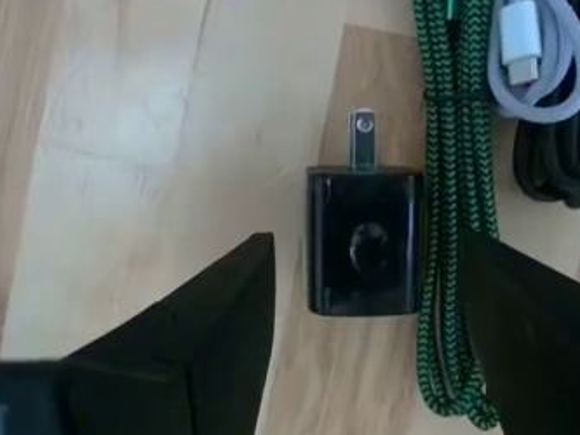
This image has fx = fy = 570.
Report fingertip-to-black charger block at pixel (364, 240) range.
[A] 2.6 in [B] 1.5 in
[B] 1.5 in
